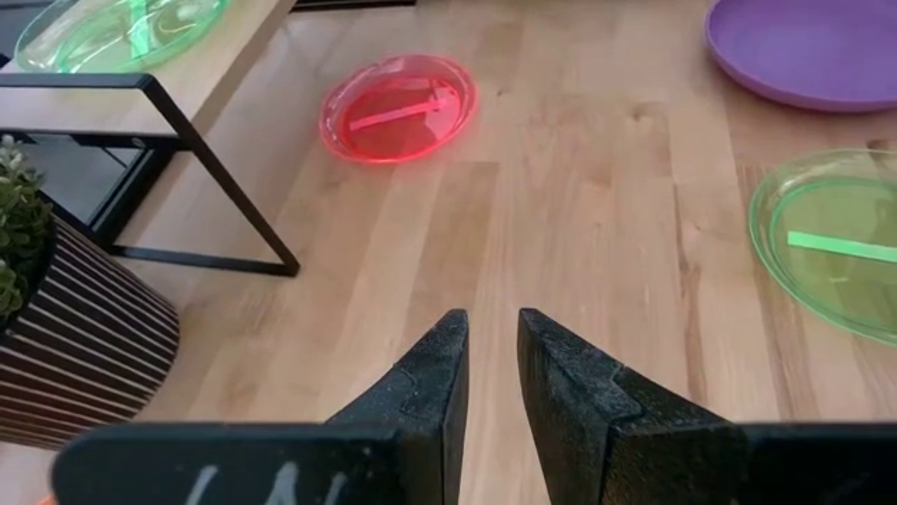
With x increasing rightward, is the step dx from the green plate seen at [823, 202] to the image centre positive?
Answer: No
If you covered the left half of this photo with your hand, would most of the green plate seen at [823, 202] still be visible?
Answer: Yes
